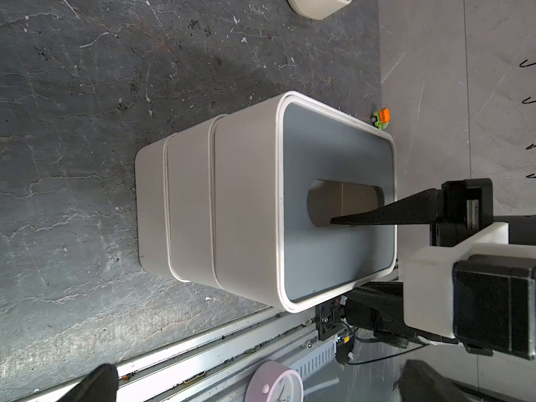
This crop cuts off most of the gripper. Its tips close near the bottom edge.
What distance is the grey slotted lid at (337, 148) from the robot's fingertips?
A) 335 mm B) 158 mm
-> B
